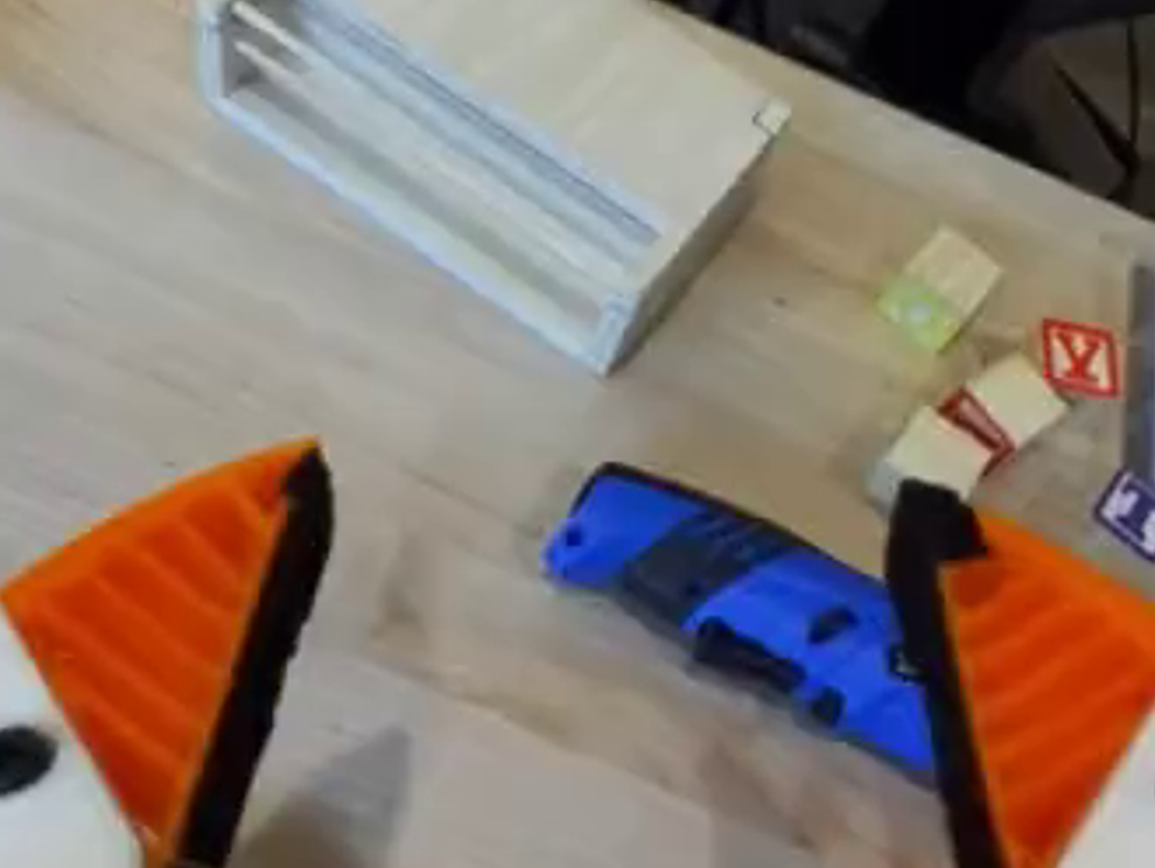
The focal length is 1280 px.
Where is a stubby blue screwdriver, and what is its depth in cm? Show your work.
Pixel: (750, 621)
Edges: (732, 678), (805, 542)
Apparent size = sqrt((805 - 732)**2 + (678 - 542)**2) = 154 px
Physical size ~ 4.9 cm
Depth = focal length * physical size / apparent size = 1280 * 4.9 / 154 = 40.7 cm
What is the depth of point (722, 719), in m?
0.414
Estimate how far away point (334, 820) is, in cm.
37.5
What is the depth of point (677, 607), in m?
0.399
